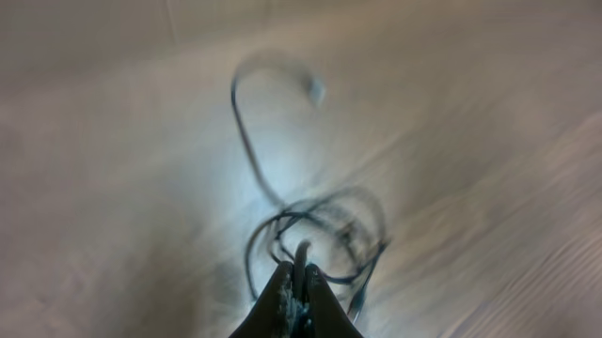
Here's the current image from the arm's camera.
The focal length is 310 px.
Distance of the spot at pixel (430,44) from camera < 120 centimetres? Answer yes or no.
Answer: Yes
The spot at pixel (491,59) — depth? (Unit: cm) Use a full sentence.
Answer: In this image, the depth of the spot at pixel (491,59) is roughly 56.1 centimetres.
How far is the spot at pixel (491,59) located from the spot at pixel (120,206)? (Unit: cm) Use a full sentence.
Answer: The real-world distance between the spot at pixel (491,59) and the spot at pixel (120,206) is approximately 65.2 centimetres.
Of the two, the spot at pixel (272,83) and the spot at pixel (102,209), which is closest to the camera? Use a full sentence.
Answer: Comparing how far the spot at pixel (272,83) and the spot at pixel (102,209) are from the camera, the nearer is the spot at pixel (102,209).
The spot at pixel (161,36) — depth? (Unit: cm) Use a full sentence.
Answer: From the lens, the spot at pixel (161,36) is about 42.3 centimetres away.
